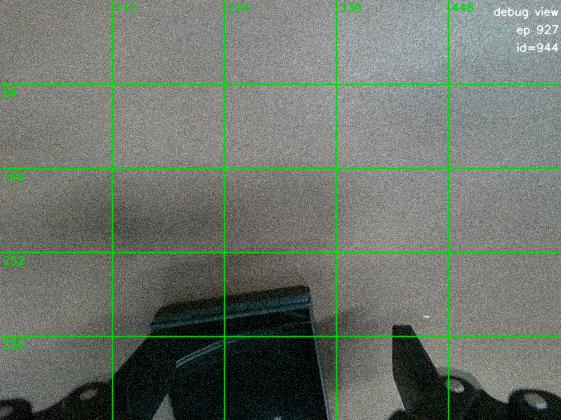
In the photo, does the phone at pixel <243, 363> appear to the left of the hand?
yep

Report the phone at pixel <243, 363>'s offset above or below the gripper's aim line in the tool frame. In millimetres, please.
It's 17 millimeters down.

